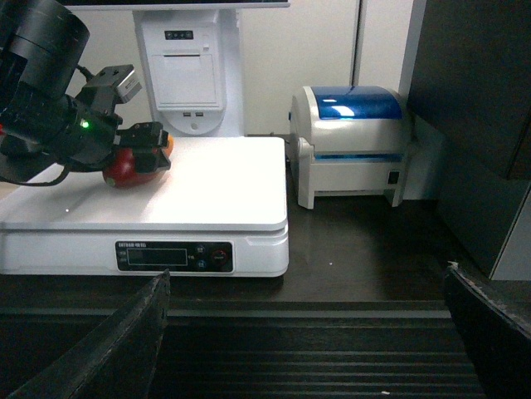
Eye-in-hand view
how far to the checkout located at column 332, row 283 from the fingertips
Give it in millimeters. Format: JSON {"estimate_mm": 324}
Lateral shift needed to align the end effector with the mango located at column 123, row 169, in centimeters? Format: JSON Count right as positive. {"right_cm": -18.5}
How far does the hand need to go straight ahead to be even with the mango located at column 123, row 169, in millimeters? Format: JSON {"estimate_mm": 280}
